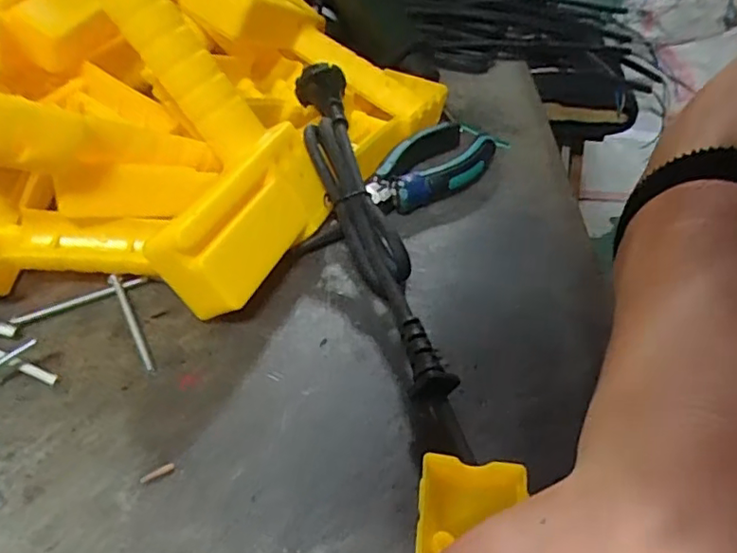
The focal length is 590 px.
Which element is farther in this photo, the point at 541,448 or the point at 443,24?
the point at 443,24

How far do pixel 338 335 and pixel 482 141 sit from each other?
0.179 meters

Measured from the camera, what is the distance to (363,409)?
0.251 metres

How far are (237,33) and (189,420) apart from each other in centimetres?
23.1

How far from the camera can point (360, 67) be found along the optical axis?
1.333 feet

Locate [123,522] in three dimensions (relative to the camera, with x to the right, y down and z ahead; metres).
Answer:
(-0.087, 0.087, 0.211)

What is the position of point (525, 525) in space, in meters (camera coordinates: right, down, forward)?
(0.037, 0.058, 0.139)

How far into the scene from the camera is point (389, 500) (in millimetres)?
223

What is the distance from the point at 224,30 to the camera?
0.355 meters

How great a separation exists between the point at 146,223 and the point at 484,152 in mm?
213

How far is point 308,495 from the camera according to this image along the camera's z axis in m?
0.223

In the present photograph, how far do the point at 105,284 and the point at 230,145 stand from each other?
9.4cm

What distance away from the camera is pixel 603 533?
0.130 metres

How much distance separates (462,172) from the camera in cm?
36.5

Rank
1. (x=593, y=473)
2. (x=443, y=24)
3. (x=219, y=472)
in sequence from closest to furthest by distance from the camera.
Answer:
(x=593, y=473)
(x=219, y=472)
(x=443, y=24)

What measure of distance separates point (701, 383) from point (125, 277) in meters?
0.250

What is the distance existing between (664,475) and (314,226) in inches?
8.30

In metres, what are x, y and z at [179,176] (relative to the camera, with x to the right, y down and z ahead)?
(-0.094, -0.050, 0.296)

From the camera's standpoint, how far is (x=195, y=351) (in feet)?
0.888

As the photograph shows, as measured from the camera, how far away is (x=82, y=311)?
0.284 metres

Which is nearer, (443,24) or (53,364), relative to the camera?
(53,364)

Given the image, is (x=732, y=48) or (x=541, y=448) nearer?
(x=541, y=448)

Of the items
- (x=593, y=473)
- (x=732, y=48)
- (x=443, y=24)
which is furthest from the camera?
(x=732, y=48)
